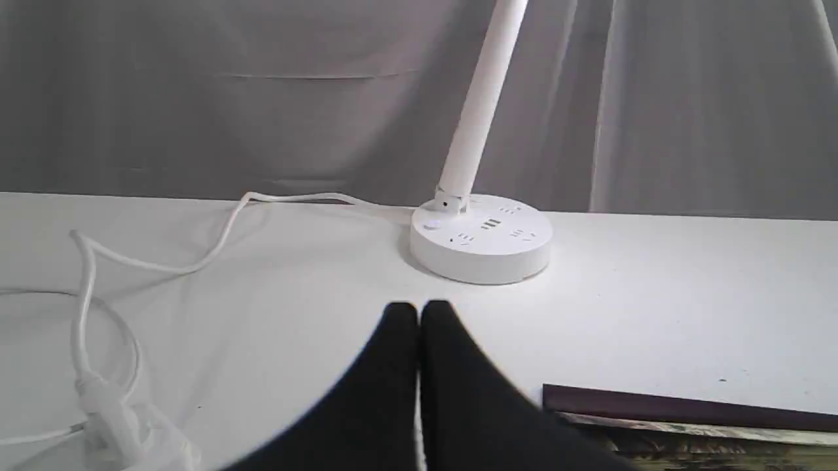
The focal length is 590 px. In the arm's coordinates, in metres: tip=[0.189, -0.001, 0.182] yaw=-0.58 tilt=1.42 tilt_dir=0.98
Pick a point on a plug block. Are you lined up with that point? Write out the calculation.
Plug block: pixel (110, 418)
Going straight down, the gripper lands: below the image
Error right in the image ~ -0.154 m
Error up in the image ~ 0.131 m
Image right, in the arm's axes = (cos(yaw), sin(yaw)) = (cos(-0.58), sin(-0.58)) = (0.836, -0.548)
Image up, in the arm's axes = (-sin(yaw), cos(yaw)) = (0.548, 0.836)
Move = error right * image right + error up * image up = -0.154 * (0.836, -0.548) + 0.131 * (0.548, 0.836) = (-0.057, 0.194) m
New position = tip + move = (0.189, -0.001) + (-0.057, 0.194) = (0.132, 0.193) m
Distance to move = sqrt((-0.057)**2 + 0.194**2) = 0.202 m
Lined up (within 0.02 m)? 0.202 >= 0.02, so no
